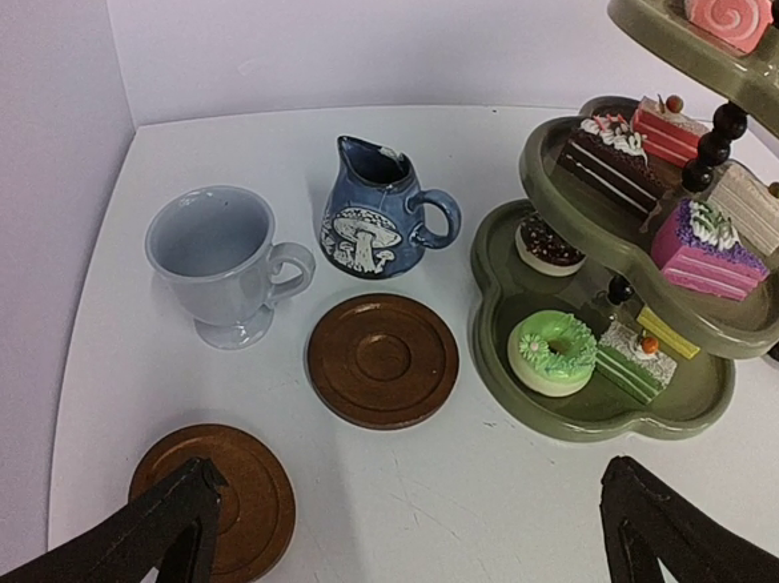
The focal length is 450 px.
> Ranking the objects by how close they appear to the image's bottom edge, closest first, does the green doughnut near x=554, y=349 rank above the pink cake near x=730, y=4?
yes
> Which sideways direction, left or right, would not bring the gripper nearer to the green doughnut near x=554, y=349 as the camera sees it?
left
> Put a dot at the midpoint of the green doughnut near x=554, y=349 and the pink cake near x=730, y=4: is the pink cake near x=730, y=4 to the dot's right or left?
right
